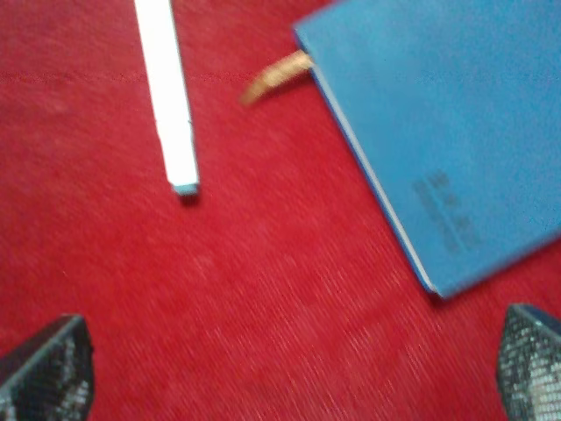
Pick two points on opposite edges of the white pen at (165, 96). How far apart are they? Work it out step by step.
Real size ≈ 1.9 cm
Opposite edges: (151, 99), (186, 93)
Apparent size = √((186 − 151)² + (99 − 93)²) = 36 px
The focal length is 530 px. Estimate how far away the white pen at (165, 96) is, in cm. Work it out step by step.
Distance from the camera = focal length × real size ÷ apparent size = 530 × 1.9 ÷ 36 = 28.0 cm
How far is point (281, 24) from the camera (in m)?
0.293
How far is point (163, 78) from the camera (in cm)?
27.8
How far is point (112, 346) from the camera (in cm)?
27.8
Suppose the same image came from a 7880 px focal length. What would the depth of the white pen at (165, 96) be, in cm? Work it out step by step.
Distance from the camera = focal length × real size ÷ apparent size = 7880 × 1.9 ÷ 36 = 415.9 cm
